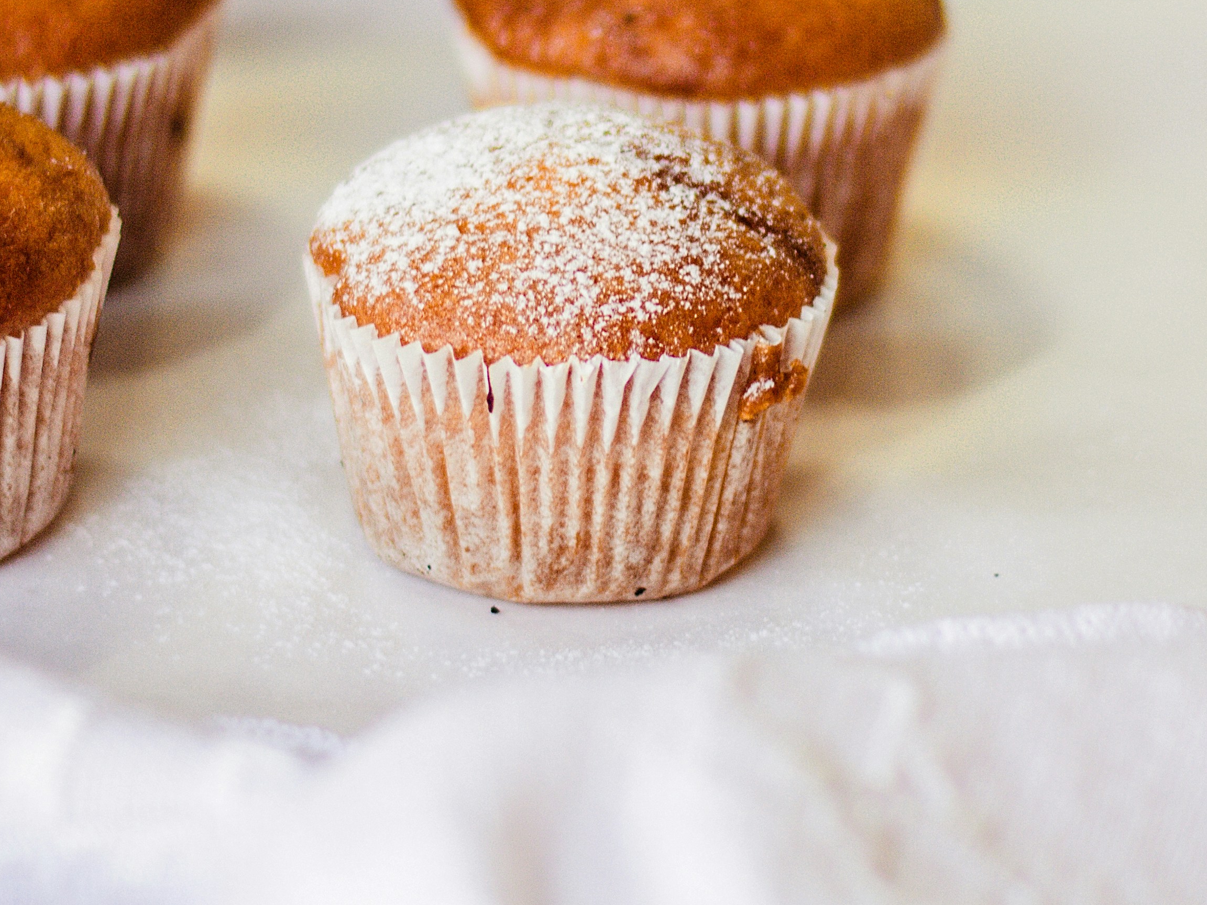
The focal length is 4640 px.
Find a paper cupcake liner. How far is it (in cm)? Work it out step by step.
Pixel: (563, 458)
Edges: (343, 452), (782, 458)
Apparent size = √((782 - 343)² + (458 - 452)²) = 439 px
Real size ≈ 5.2 cm
Depth = focal length · real size / apparent size = 4640 · 5.2 / 439 = 55.0 cm
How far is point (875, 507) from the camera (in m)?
0.568
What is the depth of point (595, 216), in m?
0.551
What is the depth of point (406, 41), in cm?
69.3
